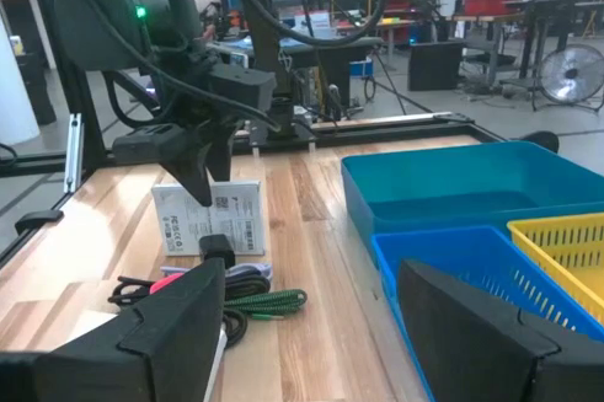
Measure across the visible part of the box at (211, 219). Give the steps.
Actual size: about 11.5 cm
Edges: (159, 222), (261, 217)
Size in pixels = sqrt((261 - 159)^2 + (222 - 217)^2) = 102 px
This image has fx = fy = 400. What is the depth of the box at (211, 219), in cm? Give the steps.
Distance = focal length * actual size / size in pixels = 400 * 11.5 / 102 = 45.1 cm
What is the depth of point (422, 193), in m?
0.548
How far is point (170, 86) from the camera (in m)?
0.320
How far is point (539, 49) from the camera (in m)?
3.797
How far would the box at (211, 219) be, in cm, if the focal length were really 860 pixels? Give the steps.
Distance = focal length * actual size / size in pixels = 860 * 11.5 / 102 = 97.0 cm
